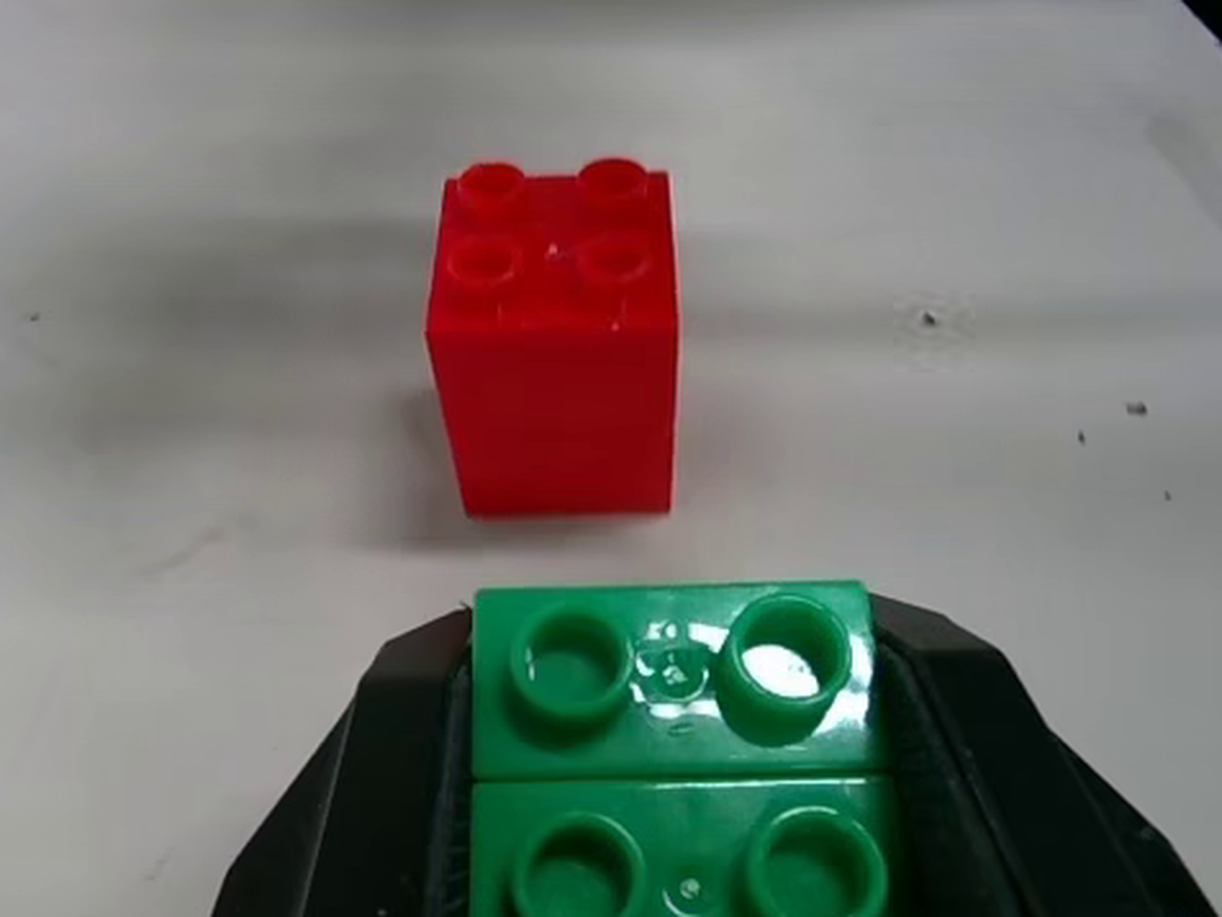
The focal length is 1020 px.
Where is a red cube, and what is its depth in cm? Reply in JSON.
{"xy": [555, 276], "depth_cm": 12.4}
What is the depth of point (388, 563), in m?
0.146
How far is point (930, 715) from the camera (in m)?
0.074
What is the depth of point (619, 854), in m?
0.074
